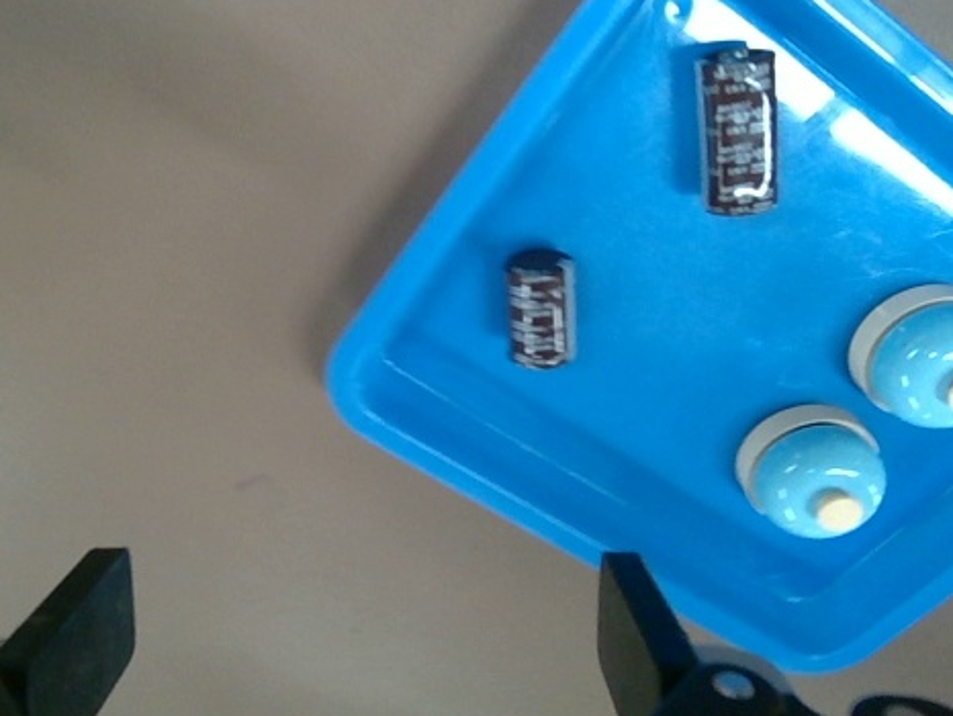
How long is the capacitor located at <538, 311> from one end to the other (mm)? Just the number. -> 52
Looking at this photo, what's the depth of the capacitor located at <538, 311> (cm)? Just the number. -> 33.5
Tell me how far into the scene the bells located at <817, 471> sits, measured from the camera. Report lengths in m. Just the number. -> 0.361
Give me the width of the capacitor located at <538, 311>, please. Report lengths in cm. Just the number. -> 2.8
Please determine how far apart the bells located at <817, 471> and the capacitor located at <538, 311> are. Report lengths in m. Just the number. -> 0.154
